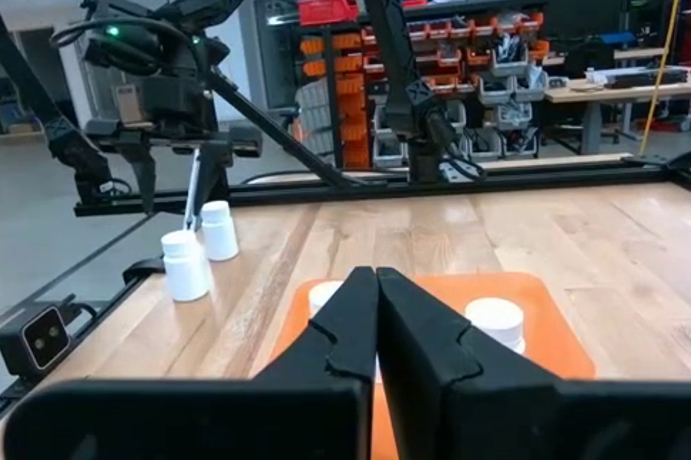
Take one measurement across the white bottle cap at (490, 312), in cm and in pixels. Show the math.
Actual span ≈ 3.7 cm
Edge pixels: (473, 301), (522, 332)
Span in pixels = √((522 − 473)² + (332 − 301)²) = 58 px
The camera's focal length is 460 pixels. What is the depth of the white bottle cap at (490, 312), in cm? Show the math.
Depth = focal length × actual span / span in pixels = 460 × 3.7 / 58 = 29.3 cm
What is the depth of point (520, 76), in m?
2.266
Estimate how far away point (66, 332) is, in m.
0.428
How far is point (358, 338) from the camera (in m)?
0.068
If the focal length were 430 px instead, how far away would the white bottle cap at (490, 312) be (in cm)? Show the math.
Depth = focal length × actual span / span in pixels = 430 × 3.7 / 58 = 27.4 cm
